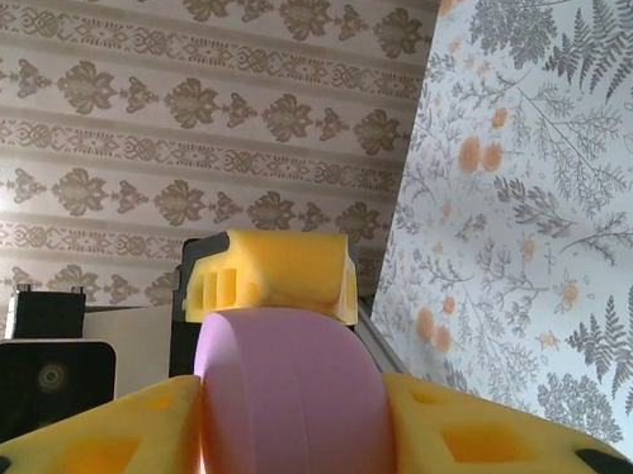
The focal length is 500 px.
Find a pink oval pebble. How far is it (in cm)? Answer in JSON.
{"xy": [296, 418], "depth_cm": 7.4}
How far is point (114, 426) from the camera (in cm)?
7.1
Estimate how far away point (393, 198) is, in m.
0.769
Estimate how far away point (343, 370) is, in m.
0.081
